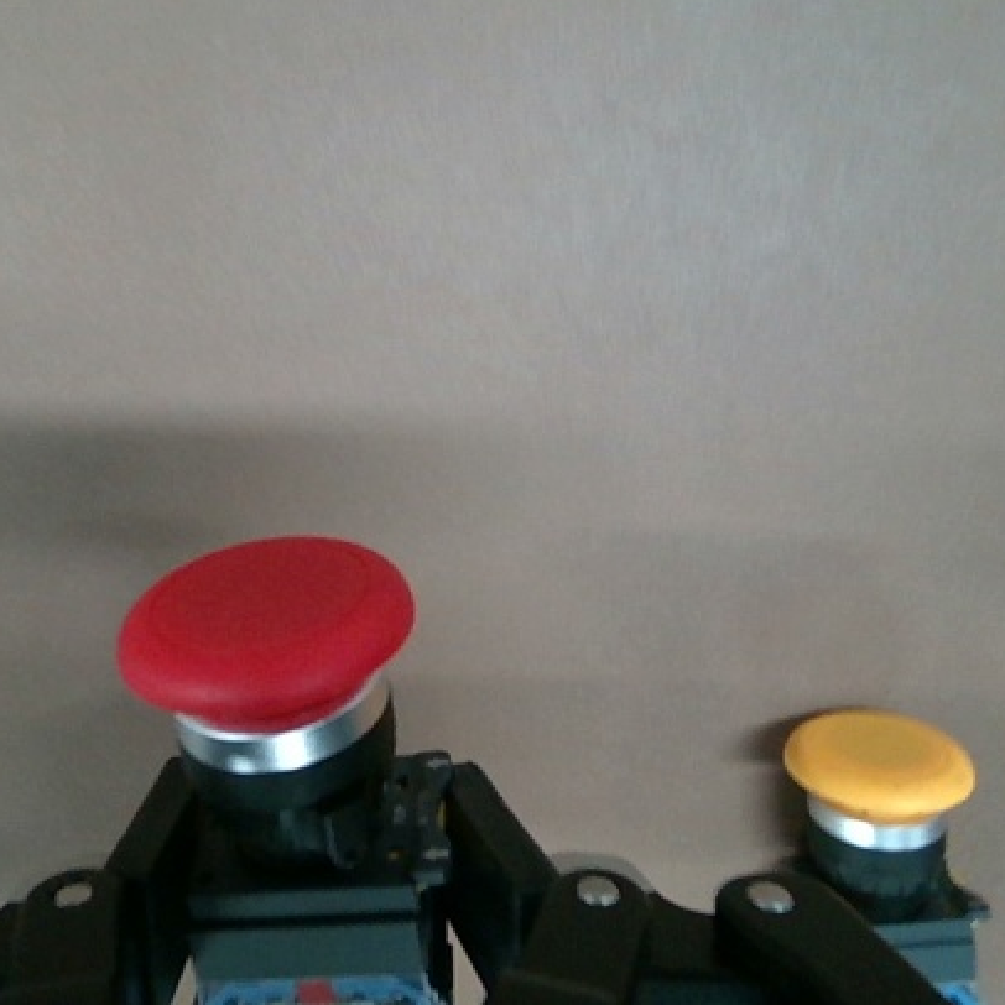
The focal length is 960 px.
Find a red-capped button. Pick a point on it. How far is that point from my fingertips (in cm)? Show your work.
Where the fingertips would meet: pixel (326, 805), depth ≈ 16.4 cm
Red-capped button: pixel (266, 632), depth ≈ 11.7 cm
Ahead = object depth − fingertip depth = 11.7 − 16.4 = -4.7 cm
Right of the fingertips ≈ -0.4 cm
Down from the fingertips ≈ -3.8 cm
Straight-line distance = √(ahead² + right² + down²) = √((-4.7)² + (-0.4)² + (-3.8)²) = 6.1 cm
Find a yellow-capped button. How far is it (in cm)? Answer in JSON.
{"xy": [882, 768], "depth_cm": 20.3}
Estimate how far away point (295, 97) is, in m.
0.21
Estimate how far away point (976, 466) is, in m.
0.22
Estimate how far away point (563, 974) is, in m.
0.10
